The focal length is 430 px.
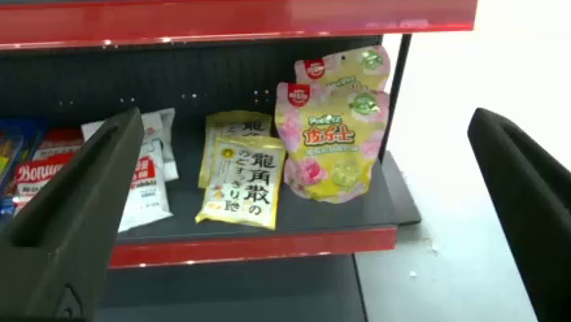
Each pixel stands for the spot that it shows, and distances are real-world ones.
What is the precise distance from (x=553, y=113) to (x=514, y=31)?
571 mm

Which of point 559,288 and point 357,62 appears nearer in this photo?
point 559,288

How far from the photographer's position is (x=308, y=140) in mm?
673

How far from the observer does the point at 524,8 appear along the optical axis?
2.217 meters

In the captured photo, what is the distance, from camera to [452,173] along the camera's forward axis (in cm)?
148.5

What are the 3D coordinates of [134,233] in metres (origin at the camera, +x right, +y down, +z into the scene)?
(-0.241, 0.115, 0.687)

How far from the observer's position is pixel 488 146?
0.386ft

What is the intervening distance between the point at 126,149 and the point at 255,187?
61.9 centimetres

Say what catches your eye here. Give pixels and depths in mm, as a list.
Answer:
- squared ledge [234,307]: 1031 mm

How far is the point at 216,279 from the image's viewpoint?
41.98 inches

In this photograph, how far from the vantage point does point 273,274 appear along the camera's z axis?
1.079m

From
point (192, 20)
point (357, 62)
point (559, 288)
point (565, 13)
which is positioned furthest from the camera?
point (565, 13)

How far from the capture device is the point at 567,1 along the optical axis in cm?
226.5

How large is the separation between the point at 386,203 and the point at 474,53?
1.507m

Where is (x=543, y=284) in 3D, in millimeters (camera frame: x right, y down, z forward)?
(55, 26, 95)

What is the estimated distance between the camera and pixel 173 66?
0.776 metres

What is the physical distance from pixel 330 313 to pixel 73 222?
1.013 meters
